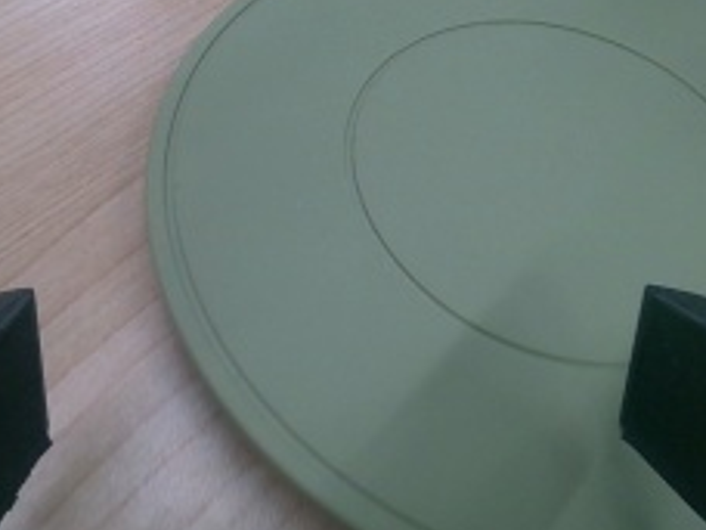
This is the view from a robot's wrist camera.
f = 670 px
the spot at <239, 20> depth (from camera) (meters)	0.15
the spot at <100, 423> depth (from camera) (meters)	0.11
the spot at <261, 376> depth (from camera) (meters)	0.11
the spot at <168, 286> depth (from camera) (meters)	0.12
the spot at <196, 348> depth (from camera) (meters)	0.11
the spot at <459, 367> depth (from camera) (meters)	0.12
